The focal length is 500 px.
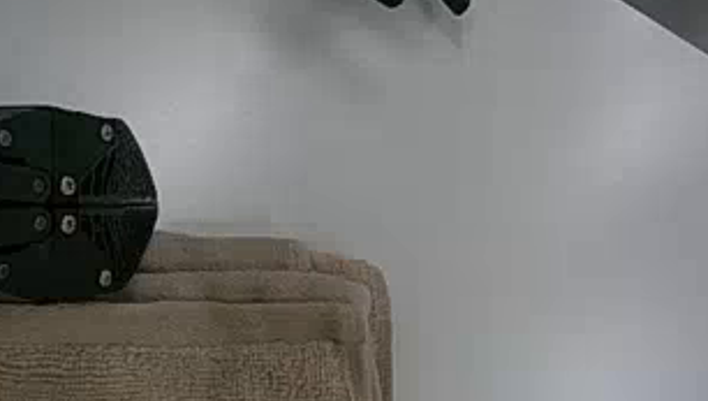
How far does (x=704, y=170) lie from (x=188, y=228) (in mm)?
405

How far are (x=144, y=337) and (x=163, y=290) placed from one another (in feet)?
0.067

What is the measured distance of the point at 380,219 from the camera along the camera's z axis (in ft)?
0.876

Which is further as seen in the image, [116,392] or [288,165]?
[288,165]

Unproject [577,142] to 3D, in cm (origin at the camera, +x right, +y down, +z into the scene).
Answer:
(16.1, -4.2, 37.3)

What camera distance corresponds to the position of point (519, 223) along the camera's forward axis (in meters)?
0.304

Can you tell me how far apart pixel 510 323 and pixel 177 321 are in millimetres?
167

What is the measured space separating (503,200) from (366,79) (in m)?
0.113

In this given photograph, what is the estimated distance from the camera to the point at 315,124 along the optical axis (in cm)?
28.6

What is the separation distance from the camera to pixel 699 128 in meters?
0.451

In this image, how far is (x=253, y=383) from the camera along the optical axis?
7.20 inches

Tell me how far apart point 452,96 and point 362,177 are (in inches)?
4.35

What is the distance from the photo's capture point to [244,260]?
21.3 cm

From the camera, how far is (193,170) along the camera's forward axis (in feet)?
0.785

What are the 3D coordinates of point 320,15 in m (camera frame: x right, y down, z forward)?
(-0.023, -0.126, 0.341)

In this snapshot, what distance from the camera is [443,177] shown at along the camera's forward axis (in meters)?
0.301

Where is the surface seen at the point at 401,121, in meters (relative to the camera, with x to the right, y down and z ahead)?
(0.029, -0.049, 0.314)

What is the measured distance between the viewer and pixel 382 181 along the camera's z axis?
28.2cm

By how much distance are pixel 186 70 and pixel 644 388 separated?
299 millimetres

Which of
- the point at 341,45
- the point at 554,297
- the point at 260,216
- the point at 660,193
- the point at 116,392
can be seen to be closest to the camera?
the point at 116,392

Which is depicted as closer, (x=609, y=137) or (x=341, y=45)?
(x=341, y=45)

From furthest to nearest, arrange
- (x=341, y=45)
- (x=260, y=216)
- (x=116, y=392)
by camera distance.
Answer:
(x=341, y=45), (x=260, y=216), (x=116, y=392)

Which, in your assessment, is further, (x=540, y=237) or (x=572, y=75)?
(x=572, y=75)
